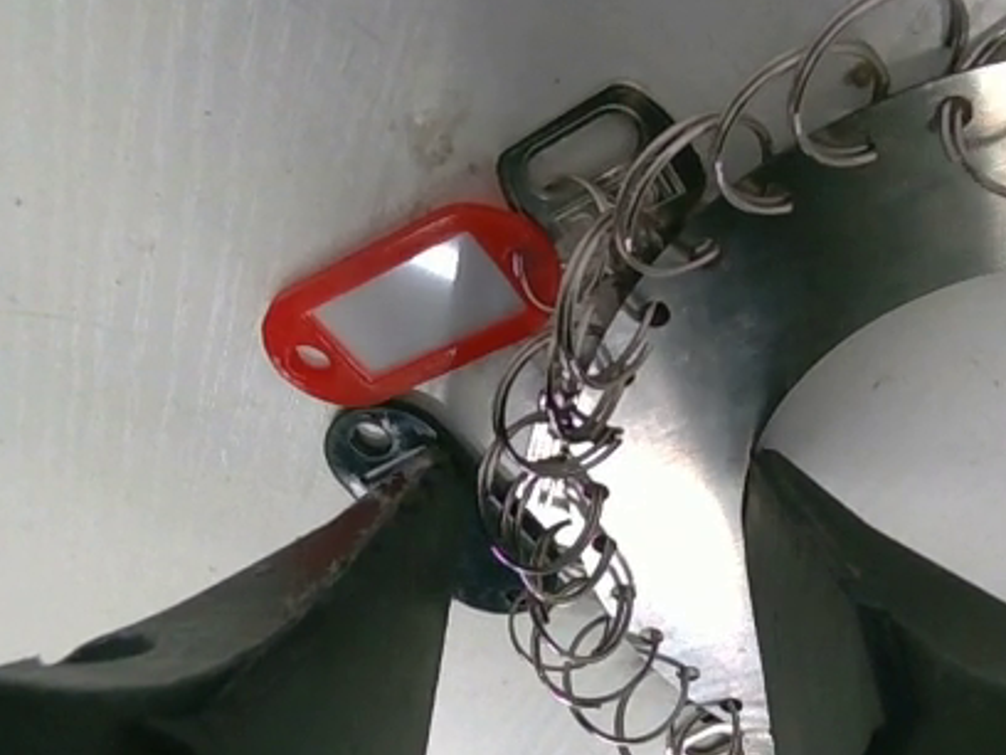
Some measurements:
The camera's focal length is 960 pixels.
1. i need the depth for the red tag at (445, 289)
approx. 136 mm
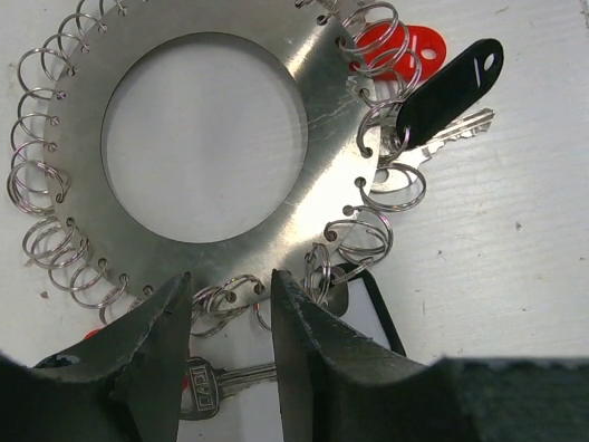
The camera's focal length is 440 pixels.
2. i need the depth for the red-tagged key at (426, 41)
approx. 169 mm
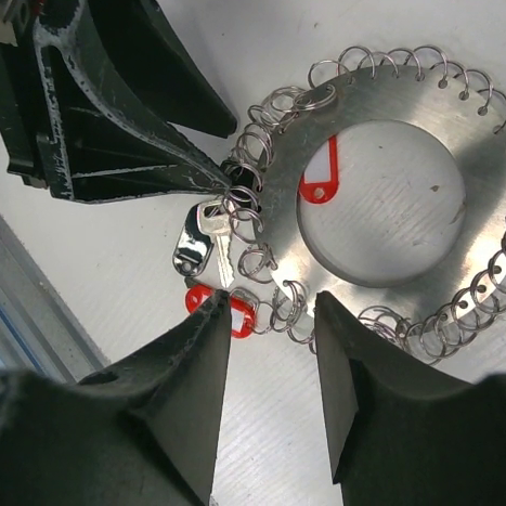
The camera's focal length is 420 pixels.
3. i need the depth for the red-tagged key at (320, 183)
approx. 233 mm
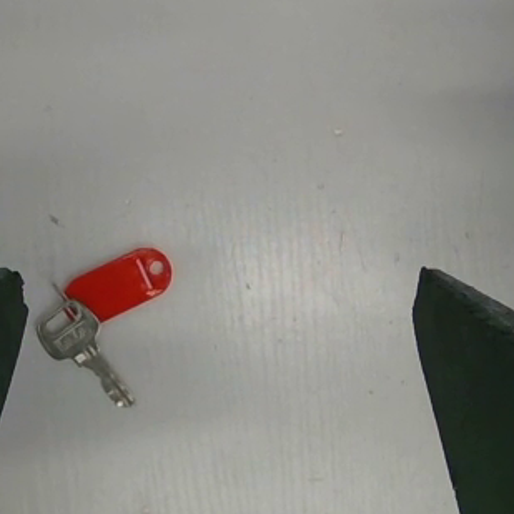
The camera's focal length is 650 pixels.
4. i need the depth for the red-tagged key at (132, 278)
approx. 281 mm
